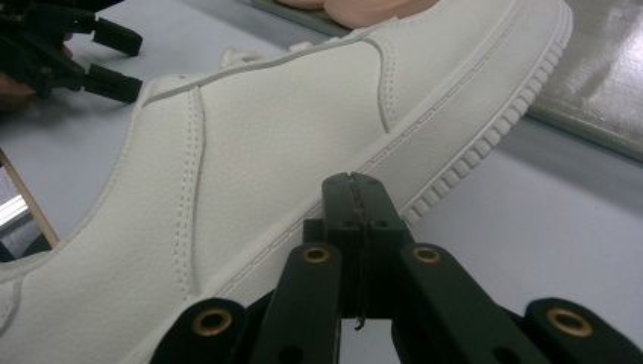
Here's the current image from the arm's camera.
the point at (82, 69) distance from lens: 10 inches.
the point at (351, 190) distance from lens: 4 inches.
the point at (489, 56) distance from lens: 6 inches.
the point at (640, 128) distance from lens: 9 inches.
